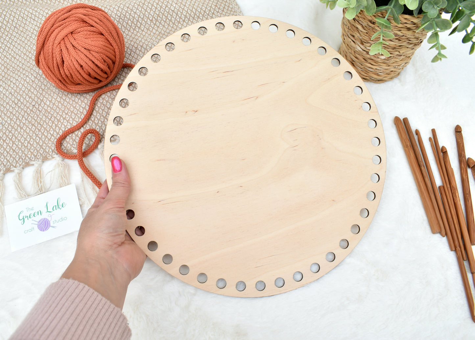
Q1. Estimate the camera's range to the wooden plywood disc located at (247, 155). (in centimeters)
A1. 39 cm.

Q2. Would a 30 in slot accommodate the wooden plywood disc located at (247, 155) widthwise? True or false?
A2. true

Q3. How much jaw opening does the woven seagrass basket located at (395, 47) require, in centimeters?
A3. 10 cm

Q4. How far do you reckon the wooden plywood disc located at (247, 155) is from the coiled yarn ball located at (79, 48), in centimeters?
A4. My estimate is 22 cm.

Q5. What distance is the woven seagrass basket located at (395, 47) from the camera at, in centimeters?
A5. 40 cm from the camera.

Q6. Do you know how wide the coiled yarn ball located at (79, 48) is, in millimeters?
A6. Looks like 102 mm.

